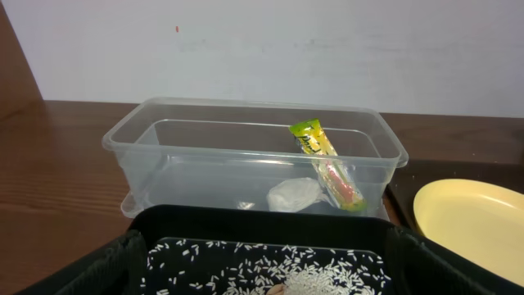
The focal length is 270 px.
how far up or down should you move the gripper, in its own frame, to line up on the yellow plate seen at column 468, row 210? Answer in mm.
It's 146 millimetres down in the gripper's frame.

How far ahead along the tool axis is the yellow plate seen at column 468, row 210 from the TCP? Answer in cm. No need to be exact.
The yellow plate seen at column 468, row 210: 20 centimetres.

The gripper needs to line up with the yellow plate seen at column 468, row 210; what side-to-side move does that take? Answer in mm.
Roughly 261 millimetres right.

